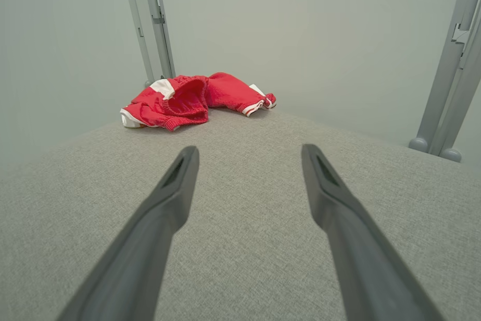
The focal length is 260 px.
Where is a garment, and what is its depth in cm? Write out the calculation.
Location: (172, 105)
Edges: (121, 113), (257, 87)
Size in pixels = √((257 - 121)² + (113 - 87)²) = 138 px
True size ≈ 26.0 cm
Distance = focal length × true size / size in pixels = 260 × 26.0 / 138 = 49.0 cm
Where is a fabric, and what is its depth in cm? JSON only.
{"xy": [477, 233], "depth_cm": 22.5}
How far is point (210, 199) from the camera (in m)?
0.286
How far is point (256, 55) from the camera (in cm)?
84.3
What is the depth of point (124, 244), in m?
0.065
